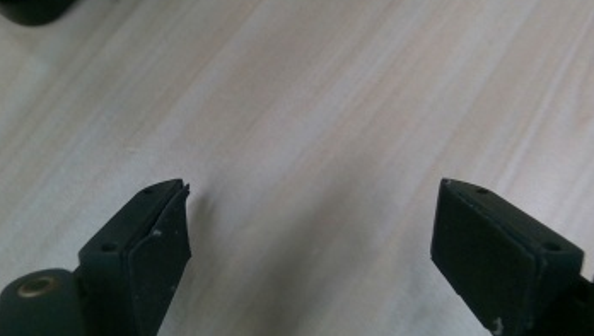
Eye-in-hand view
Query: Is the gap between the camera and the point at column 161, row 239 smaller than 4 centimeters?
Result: No
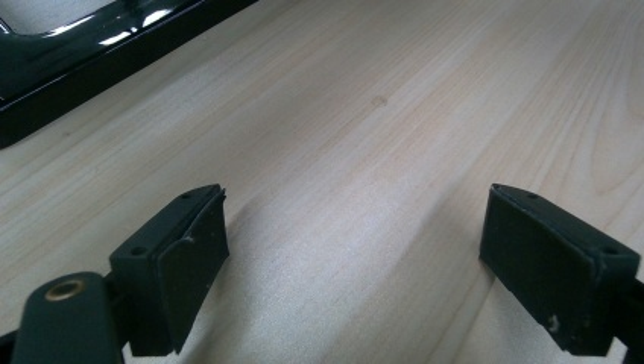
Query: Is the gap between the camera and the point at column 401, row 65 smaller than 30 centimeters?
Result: Yes
